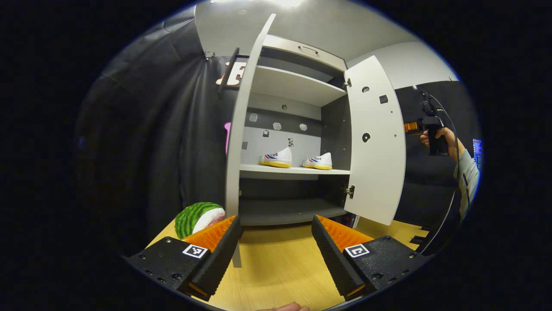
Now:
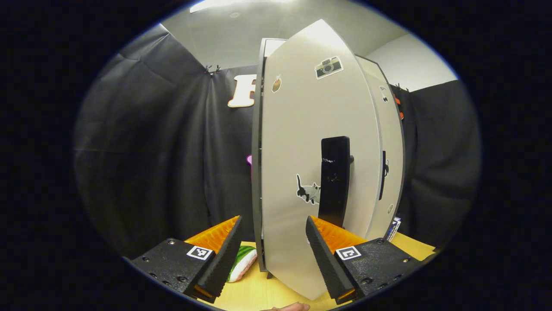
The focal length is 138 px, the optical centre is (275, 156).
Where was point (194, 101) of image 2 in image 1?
[188, 76]
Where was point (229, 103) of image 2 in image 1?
[217, 81]
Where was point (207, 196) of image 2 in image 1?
[181, 161]
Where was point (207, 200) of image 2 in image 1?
[180, 165]
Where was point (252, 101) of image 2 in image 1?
[237, 81]
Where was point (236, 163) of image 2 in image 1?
[213, 130]
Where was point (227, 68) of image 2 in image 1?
[221, 56]
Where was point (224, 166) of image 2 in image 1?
[202, 133]
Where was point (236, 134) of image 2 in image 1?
[217, 107]
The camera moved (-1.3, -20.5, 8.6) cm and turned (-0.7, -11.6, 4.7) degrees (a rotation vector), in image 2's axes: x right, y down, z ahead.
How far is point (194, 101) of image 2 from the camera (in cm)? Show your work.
In image 1: (188, 76)
Lens distortion: too large to triangulate
Depth ≈ 63.8 cm
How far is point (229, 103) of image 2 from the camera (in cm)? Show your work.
In image 1: (217, 81)
Lens distortion: too large to triangulate
Depth ≈ 74.6 cm
